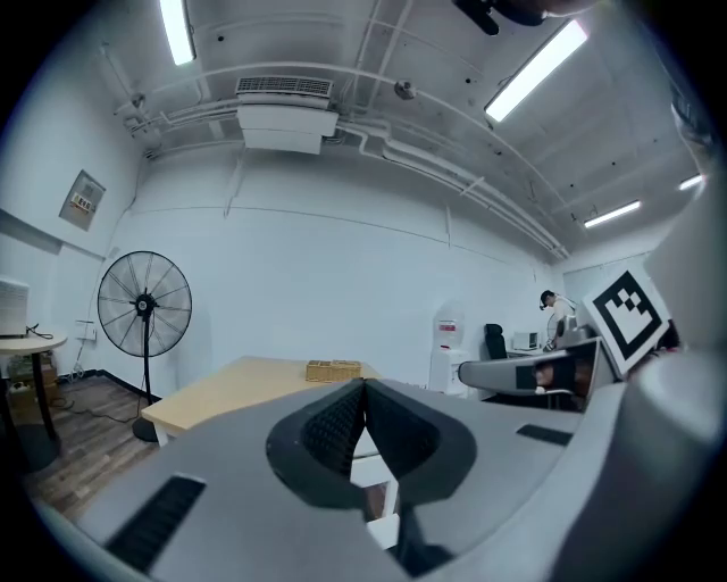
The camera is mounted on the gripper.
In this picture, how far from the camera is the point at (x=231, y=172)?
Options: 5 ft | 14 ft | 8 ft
5 ft
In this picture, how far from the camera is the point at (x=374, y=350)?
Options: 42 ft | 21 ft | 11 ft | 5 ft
5 ft
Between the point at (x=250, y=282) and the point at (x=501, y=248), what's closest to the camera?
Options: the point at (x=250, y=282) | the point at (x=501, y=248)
the point at (x=250, y=282)
